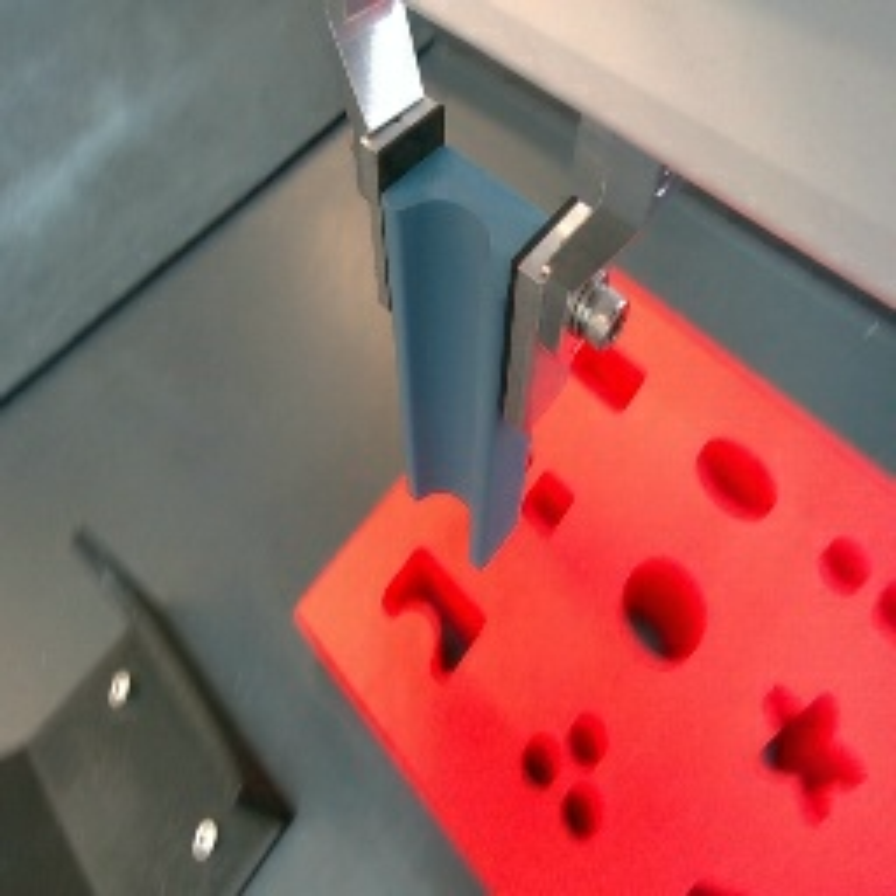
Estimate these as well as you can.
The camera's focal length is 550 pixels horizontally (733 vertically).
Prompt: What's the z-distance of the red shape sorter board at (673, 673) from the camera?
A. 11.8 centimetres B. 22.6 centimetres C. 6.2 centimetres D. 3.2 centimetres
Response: B

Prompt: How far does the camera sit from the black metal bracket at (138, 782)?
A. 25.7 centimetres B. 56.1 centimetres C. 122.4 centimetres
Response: A

